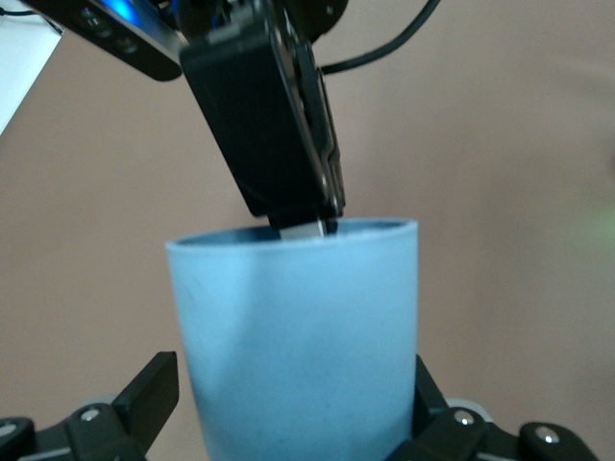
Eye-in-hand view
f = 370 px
Operator: What is the distance between pixel (x=212, y=204) and pixel (x=261, y=103), measured point to point in mm?
Robot: 423 mm
Operator: From pixel (x=125, y=400), how far is pixel (x=205, y=230) in mm?
Robot: 423 mm
Operator: Range to pixel (x=261, y=103) in mm?
Robot: 129 mm
Operator: How distant is pixel (x=571, y=223) from pixel (x=529, y=231) in mm?
Robot: 68 mm
